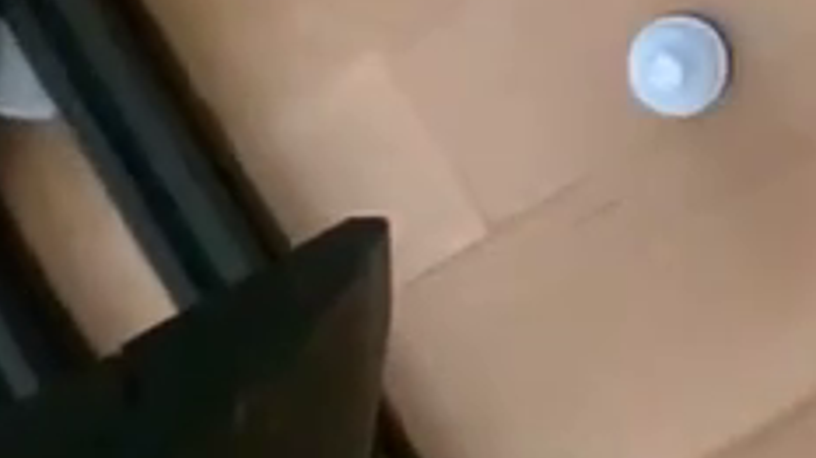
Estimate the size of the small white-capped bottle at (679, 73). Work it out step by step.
Real size ≈ 2.0 cm
Edges: (679, 15), (679, 117)
Size in pixels = 117 - 15 = 102 px
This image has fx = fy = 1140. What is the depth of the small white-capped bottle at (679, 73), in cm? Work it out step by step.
Distance = focal length * real size / size in pixels = 1140 * 2.0 / 102 = 22.4 cm
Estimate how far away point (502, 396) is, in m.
0.245
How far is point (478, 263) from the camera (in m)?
0.244
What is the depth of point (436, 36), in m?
0.242
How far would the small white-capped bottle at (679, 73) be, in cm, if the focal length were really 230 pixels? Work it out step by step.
Distance = focal length * real size / size in pixels = 230 * 2.0 / 102 = 4.5 cm
